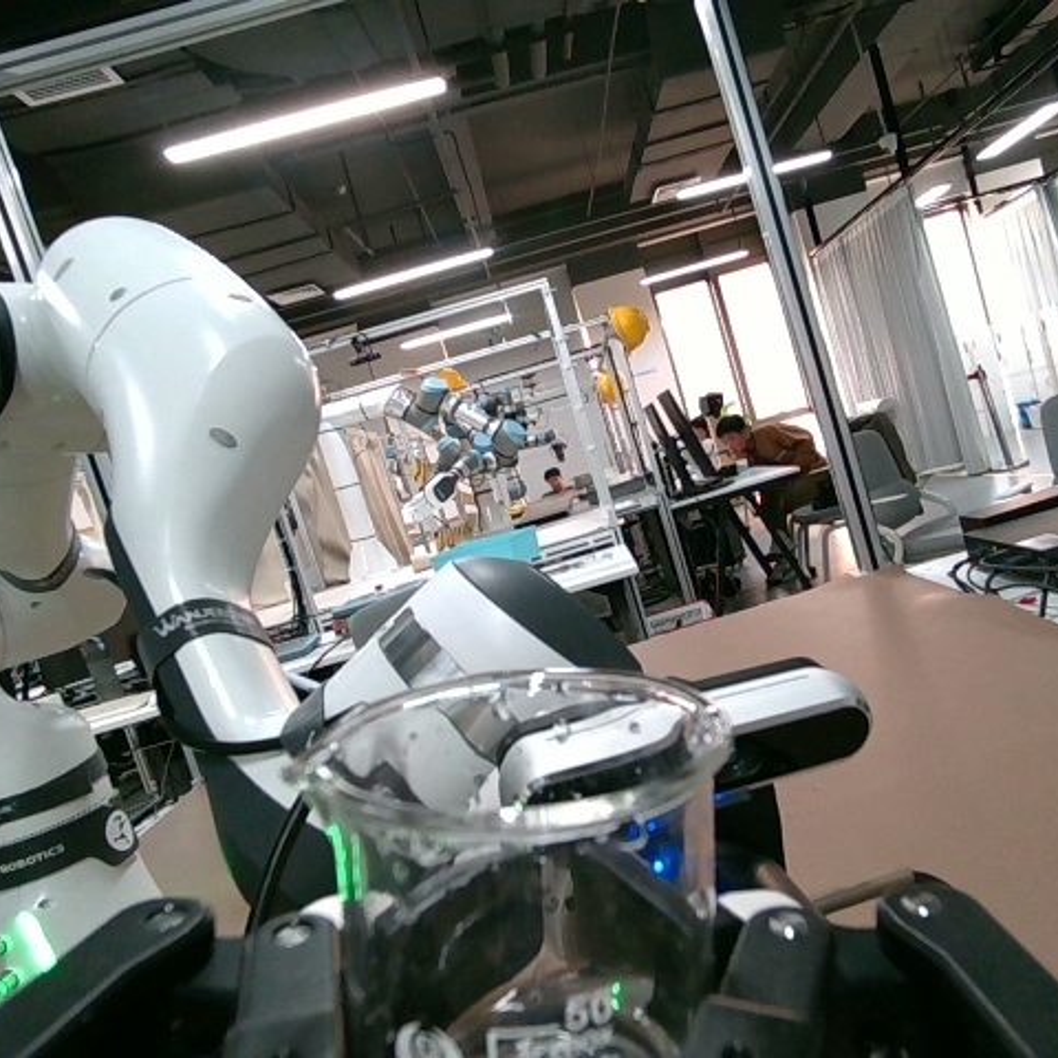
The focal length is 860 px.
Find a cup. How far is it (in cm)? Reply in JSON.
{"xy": [519, 816], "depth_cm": 10.1}
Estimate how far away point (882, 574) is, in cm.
138.8
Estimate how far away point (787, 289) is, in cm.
138.5
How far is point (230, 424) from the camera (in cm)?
41.5
